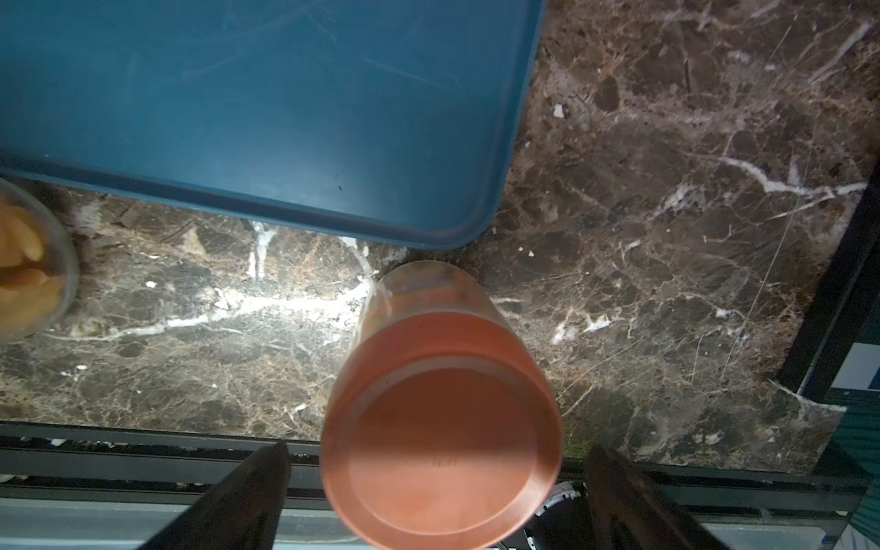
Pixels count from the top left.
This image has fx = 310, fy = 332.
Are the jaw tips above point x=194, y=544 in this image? yes
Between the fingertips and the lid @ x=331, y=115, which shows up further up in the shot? the lid @ x=331, y=115
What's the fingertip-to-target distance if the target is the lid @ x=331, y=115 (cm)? 15.8 cm
